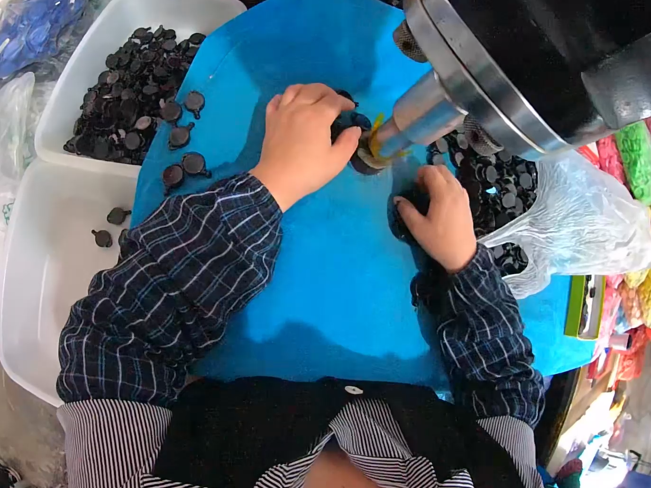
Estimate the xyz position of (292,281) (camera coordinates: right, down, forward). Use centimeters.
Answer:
(-3.3, 3.9, 29.9)

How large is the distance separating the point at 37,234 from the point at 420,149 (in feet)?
1.99

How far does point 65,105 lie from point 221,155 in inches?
11.24

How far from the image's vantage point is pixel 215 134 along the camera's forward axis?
0.30 m

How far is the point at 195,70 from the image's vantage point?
11.54 inches

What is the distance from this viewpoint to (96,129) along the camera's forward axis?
29.5cm

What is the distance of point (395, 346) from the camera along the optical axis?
325 millimetres

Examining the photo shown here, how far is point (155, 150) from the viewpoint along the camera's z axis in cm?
27.7

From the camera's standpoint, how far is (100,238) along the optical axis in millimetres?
319

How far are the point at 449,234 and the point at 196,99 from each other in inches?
12.74

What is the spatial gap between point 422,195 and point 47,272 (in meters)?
0.55

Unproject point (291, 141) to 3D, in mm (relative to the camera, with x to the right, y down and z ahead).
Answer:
(-29, -92, 247)

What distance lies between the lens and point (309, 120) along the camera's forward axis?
9.63 inches

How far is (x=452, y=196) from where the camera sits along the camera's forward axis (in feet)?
0.97

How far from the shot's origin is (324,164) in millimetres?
259

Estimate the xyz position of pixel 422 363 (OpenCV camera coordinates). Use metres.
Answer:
(0.124, 0.148, 0.329)
